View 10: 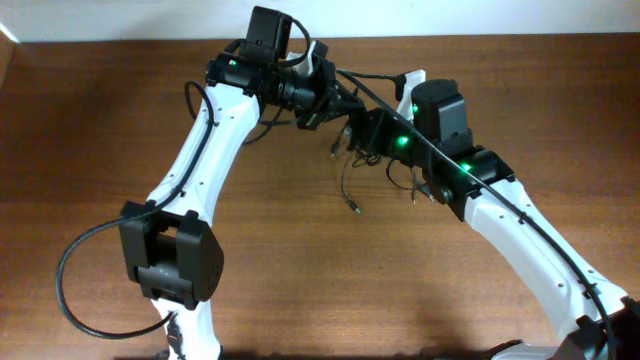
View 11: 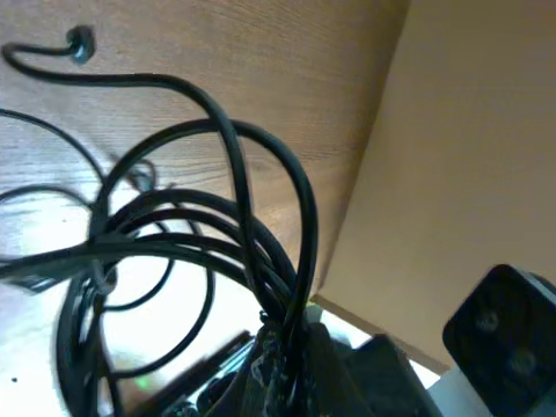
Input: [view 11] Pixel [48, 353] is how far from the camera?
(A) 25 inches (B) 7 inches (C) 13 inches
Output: (C)
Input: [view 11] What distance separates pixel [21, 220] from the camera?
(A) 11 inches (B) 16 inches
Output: (A)
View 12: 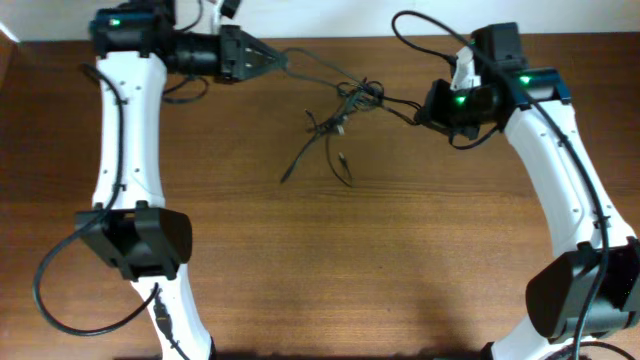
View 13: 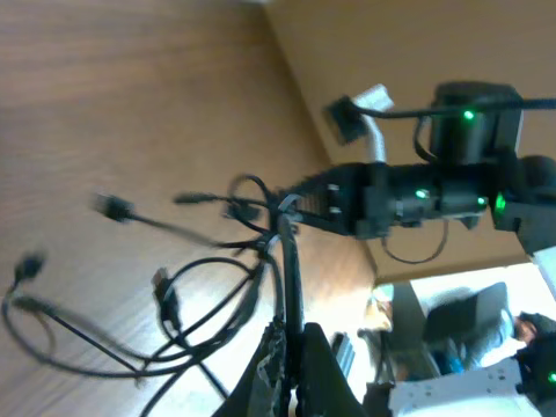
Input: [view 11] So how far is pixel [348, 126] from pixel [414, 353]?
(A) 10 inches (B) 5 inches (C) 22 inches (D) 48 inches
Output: (C)
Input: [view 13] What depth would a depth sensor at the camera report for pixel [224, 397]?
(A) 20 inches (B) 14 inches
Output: (A)
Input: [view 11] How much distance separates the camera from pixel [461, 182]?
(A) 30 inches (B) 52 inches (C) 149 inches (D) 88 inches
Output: (A)
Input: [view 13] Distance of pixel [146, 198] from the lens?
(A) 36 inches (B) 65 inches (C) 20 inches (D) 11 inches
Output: (C)
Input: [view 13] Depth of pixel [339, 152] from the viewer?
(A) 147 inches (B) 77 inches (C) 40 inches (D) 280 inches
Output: (C)
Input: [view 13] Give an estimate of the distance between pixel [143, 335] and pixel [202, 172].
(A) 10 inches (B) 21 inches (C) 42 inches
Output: (A)
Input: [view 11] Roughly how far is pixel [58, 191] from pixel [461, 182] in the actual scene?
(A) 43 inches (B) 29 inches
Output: (B)
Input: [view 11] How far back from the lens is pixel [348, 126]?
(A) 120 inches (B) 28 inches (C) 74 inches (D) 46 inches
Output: (B)
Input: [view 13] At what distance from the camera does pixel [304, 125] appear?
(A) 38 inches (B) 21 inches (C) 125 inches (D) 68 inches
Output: (A)
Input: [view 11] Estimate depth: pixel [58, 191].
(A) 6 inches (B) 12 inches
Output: (B)
